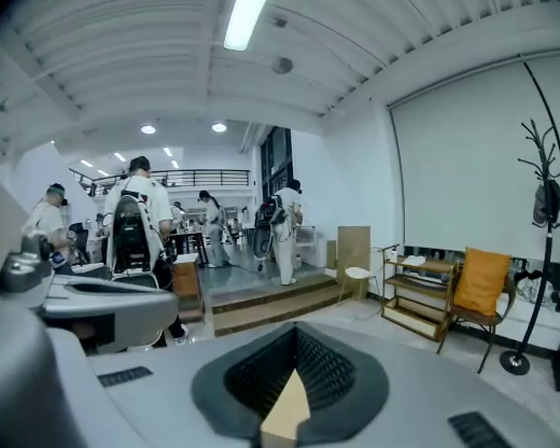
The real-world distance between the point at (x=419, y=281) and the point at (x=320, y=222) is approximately 196 centimeters.
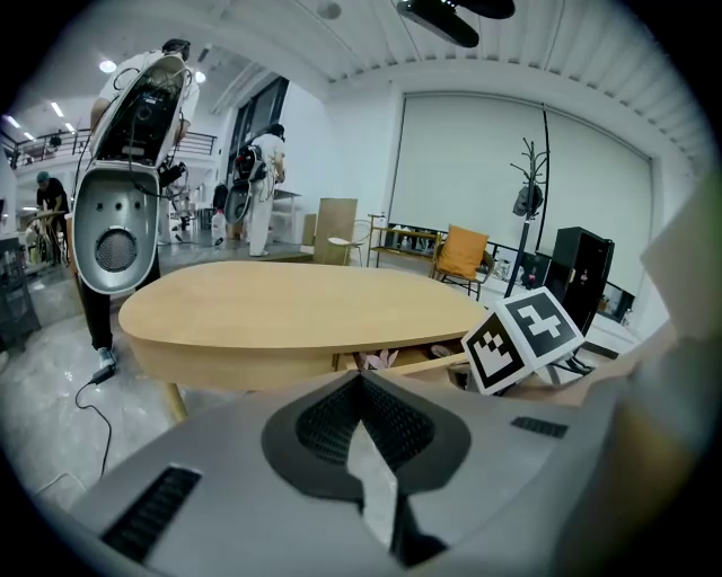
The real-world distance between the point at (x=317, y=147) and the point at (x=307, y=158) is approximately 25 centimeters.
